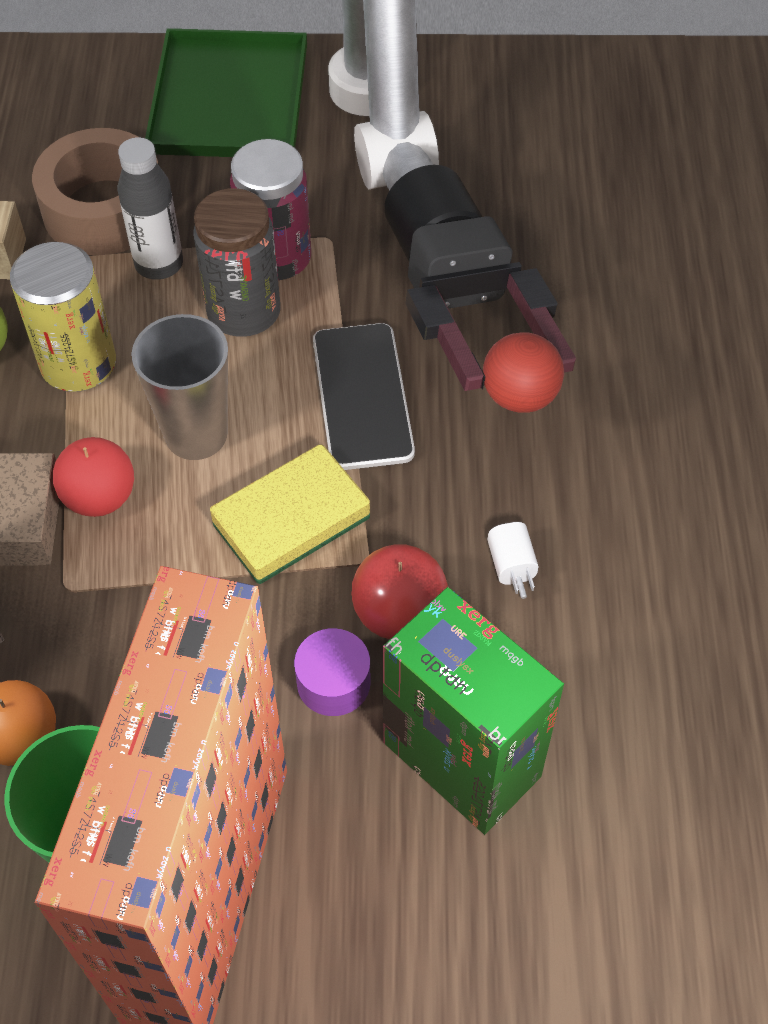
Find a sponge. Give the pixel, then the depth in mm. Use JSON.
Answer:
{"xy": [290, 513], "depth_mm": 1117}

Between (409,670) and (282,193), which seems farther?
(282,193)

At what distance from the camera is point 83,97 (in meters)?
1.413

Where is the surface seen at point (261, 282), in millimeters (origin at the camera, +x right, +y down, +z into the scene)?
(-103, -193, 1191)

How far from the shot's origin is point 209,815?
79.4 cm

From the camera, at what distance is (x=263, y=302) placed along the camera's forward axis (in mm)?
1212

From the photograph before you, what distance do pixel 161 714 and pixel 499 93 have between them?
87.5cm

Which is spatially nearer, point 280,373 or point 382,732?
point 382,732

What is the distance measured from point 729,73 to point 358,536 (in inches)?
25.98

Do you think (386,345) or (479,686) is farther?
(386,345)

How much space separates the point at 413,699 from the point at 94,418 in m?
0.426

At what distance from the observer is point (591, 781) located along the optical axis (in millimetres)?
1029

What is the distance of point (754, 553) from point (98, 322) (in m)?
0.563

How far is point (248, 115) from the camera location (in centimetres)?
139.4

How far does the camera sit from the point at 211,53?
4.732 ft

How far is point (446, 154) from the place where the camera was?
1369mm

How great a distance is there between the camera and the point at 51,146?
1308 mm

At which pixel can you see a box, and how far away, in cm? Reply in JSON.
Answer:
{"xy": [172, 806], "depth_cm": 72.9}

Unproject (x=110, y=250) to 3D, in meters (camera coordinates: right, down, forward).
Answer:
(-0.250, -0.239, 1.297)
